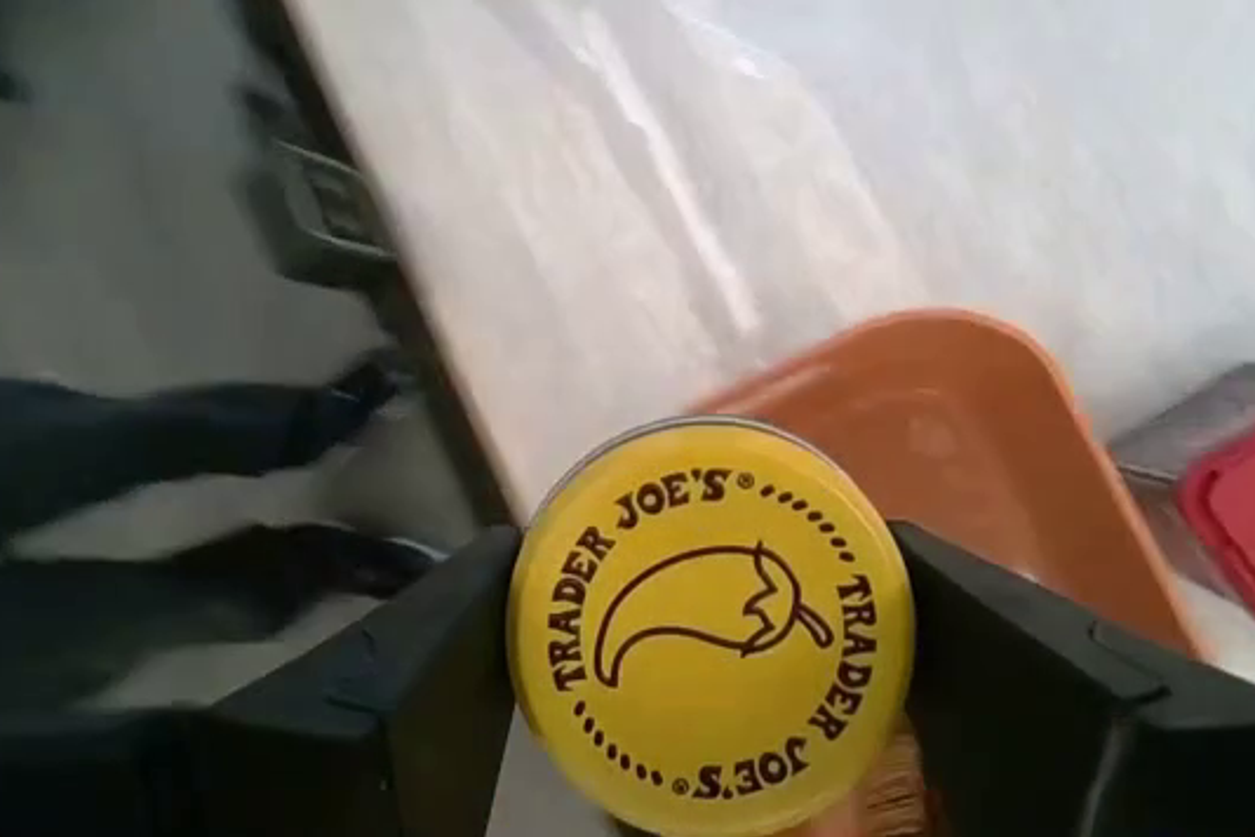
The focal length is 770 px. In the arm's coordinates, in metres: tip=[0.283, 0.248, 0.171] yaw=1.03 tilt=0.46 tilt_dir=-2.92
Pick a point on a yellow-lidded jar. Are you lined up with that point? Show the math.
Yellow-lidded jar: pixel (710, 617)
Going straight down, the gripper lands at: (707, 555)
Offset right in the picture ~ 0.006 m
Offset up in the picture ~ -0.002 m
Picture right, in the arm's axes = (cos(yaw), sin(yaw)) = (cos(1.03), sin(1.03)) = (0.515, 0.857)
Picture up, in the arm's axes = (-sin(yaw), cos(yaw)) = (-0.857, 0.515)
Move = offset right * picture right + offset up * picture up = 0.006 * (0.515, 0.857) + (-0.002) * (-0.857, 0.515) = (0.005, 0.004) m
New position = tip + move = (0.283, 0.248) + (0.005, 0.004) = (0.288, 0.252) m
Length of the move = sqrt(0.005**2 + 0.004**2) = 0.006 m
Lined up (within 0.02 m)? 0.006 < 0.02, so yes
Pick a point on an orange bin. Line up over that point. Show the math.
Orange bin: pixel (976, 447)
Going straight down, the gripper lands at: (707, 555)
Offset right in the picture ~ 0.052 m
Offset up in the picture ~ 0.006 m
Picture right, in the arm's axes = (cos(yaw), sin(yaw)) = (cos(1.03), sin(1.03)) = (0.515, 0.857)
Picture up, in the arm's axes = (-sin(yaw), cos(yaw)) = (-0.857, 0.515)
Move = offset right * picture right + offset up * picture up = 0.052 * (0.515, 0.857) + 0.006 * (-0.857, 0.515) = (0.022, 0.048) m
New position = tip + move = (0.283, 0.248) + (0.022, 0.048) = (0.305, 0.296) m
Length of the move = sqrt(0.022**2 + 0.048**2) = 0.053 m
Lined up before moving (within 0.02 m)? 0.053 >= 0.02, so no
